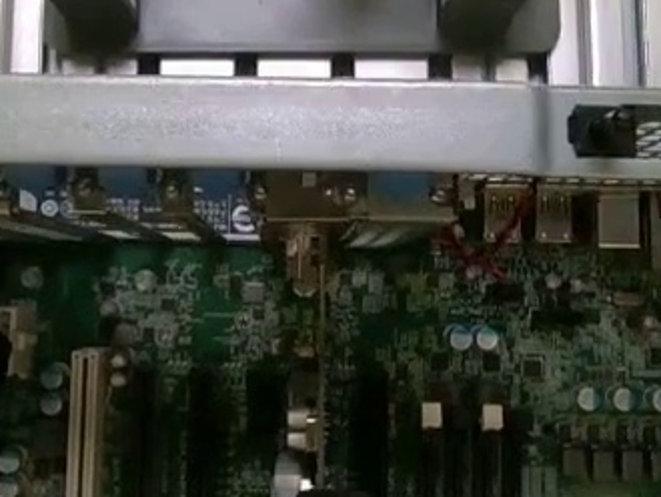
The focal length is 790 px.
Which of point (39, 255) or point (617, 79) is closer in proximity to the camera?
point (39, 255)

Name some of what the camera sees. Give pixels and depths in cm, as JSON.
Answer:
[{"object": "case wall", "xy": [237, 113], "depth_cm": 14.0}, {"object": "thin strip", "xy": [321, 347], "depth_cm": 28.7}]

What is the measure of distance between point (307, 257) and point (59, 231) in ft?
0.299

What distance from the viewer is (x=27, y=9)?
1.026ft

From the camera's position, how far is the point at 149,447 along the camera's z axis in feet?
0.926

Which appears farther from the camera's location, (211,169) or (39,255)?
(39,255)

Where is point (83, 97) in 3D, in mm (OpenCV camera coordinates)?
(-45, -27, 138)

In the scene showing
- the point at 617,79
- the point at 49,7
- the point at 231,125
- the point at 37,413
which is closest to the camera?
the point at 231,125

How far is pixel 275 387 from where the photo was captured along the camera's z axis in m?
0.287

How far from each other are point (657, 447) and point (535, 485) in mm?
46

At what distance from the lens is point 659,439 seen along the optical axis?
294 mm

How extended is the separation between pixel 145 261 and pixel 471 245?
0.119 meters

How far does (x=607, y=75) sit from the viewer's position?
1.077ft

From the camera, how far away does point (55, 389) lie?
0.914 ft

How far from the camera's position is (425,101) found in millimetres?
142

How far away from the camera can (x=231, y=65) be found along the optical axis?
0.315 metres

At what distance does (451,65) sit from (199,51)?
103mm

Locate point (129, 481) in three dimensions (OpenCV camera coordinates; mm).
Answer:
(-72, 83, 281)
